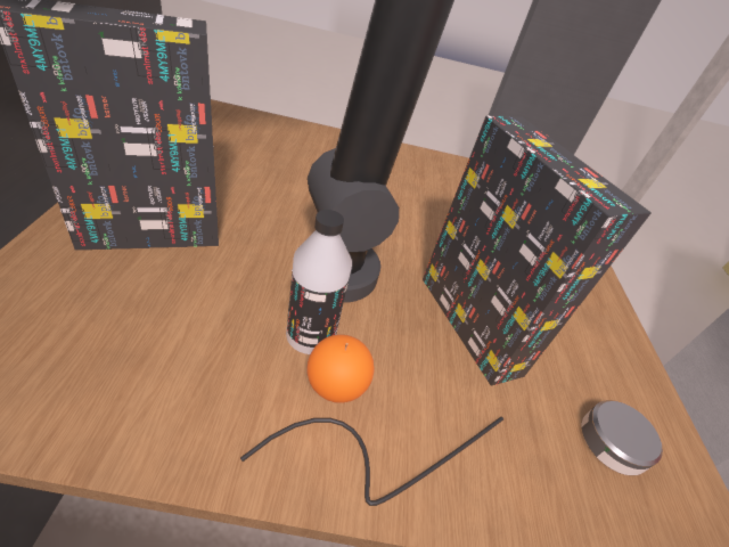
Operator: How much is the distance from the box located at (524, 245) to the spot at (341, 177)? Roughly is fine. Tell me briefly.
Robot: Roughly 233 mm in a straight line.
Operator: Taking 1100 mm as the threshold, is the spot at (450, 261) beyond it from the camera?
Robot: no
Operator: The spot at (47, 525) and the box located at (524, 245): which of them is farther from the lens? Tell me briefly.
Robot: The spot at (47, 525).
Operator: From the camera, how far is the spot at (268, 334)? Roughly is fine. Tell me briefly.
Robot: It's 563 mm away.
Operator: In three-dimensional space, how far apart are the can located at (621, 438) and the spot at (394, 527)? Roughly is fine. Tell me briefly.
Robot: Roughly 295 mm.
